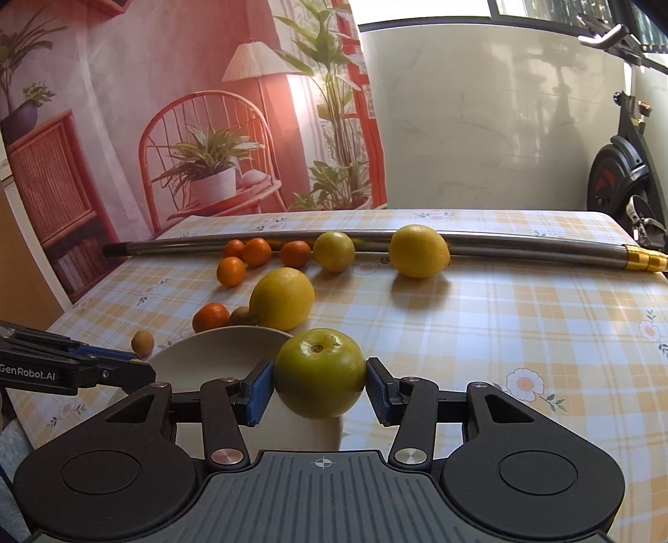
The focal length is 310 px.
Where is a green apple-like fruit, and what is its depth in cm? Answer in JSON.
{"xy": [321, 364], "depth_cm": 12.2}
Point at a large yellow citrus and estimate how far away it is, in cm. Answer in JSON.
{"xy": [418, 251], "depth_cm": 28.9}
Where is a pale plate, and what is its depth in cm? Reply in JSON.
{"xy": [230, 351], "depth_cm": 26.0}
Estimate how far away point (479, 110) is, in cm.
102.2
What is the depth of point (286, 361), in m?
0.13
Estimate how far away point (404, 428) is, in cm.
6.8
